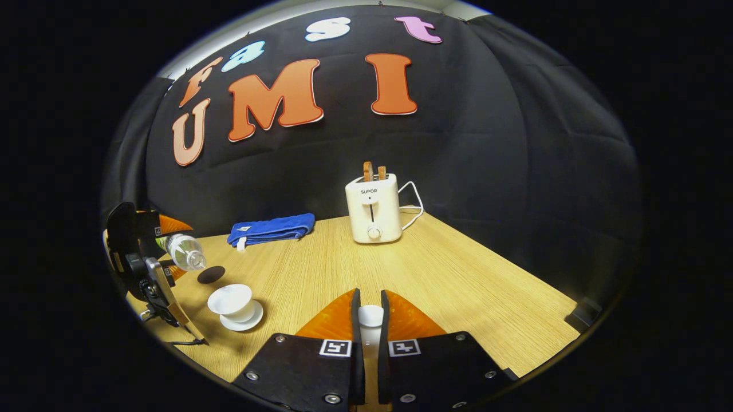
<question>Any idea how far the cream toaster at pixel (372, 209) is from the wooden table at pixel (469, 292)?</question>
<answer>Estimated: 0.298 metres.</answer>
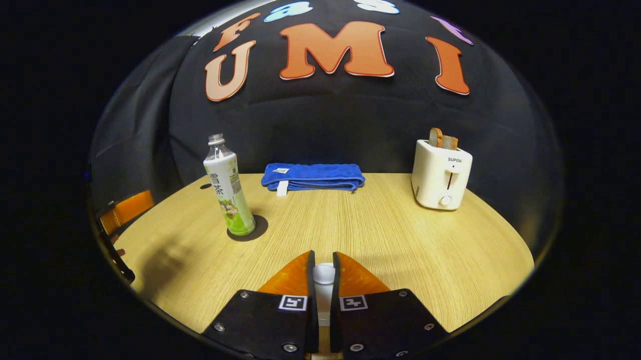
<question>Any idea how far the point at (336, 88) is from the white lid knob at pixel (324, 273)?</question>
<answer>Estimated: 0.588 metres.</answer>
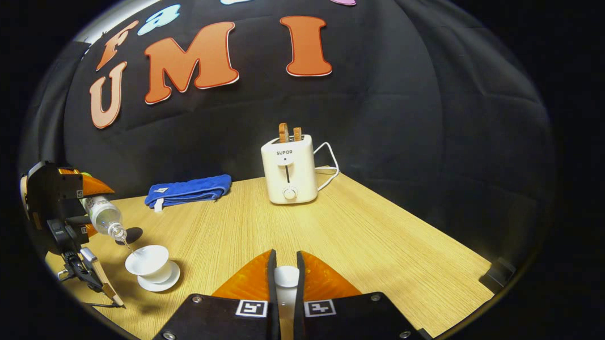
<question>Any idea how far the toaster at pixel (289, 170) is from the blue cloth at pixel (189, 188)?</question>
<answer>Estimated: 0.442 metres.</answer>
